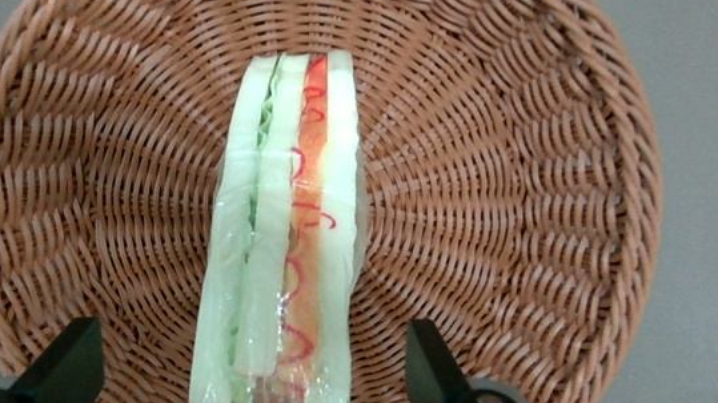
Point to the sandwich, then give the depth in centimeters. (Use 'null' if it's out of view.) column 284, row 249, 16.3 cm
